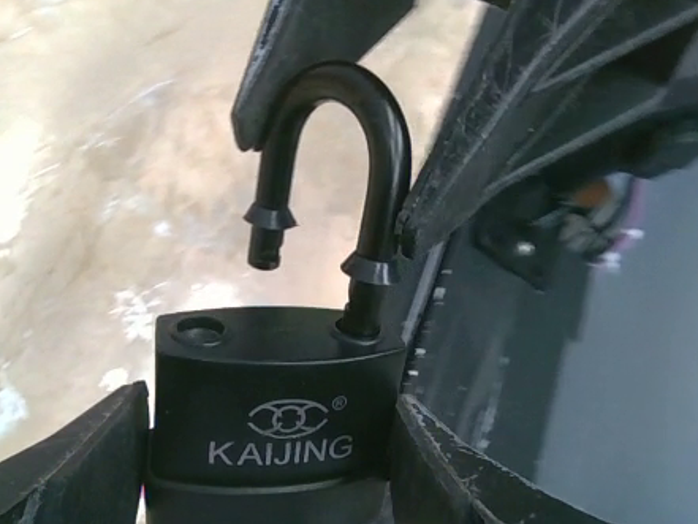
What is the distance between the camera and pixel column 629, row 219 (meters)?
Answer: around 0.517 m
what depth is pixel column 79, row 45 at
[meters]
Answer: around 0.301 m
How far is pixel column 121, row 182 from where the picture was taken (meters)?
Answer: around 0.295 m
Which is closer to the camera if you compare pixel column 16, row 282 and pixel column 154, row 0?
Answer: pixel column 16, row 282
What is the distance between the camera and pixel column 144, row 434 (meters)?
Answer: around 0.127 m
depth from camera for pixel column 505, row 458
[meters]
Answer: around 0.382 m
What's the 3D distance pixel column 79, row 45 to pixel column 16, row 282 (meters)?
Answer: around 0.125 m
